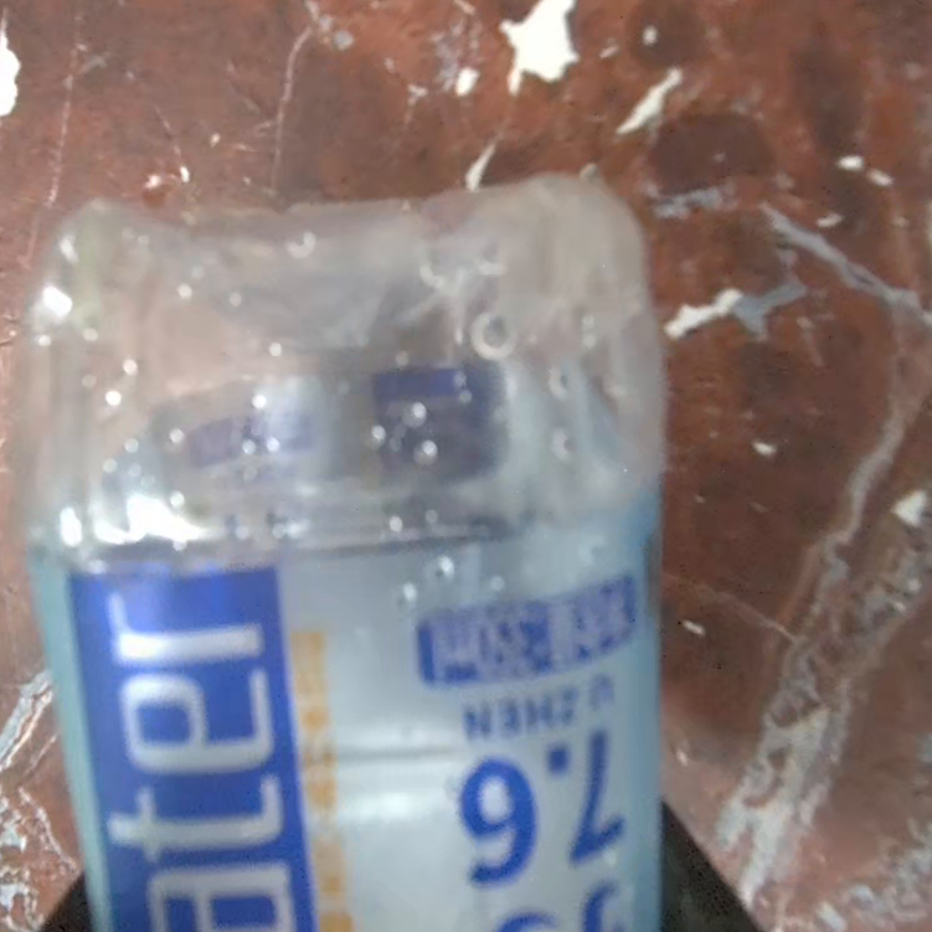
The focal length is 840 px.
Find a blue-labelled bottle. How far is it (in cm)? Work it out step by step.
Pixel: (340, 895)
Opposite edges: (44, 634), (655, 634)
Size in the image = 655 - 44 = 611 px
Real size: about 4.6 cm
Distance from the camera = focal length * real size / size in the image = 840 * 4.6 / 611 = 6.3 cm
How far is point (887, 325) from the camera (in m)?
0.110
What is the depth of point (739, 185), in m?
0.112
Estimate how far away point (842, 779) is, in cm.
12.0
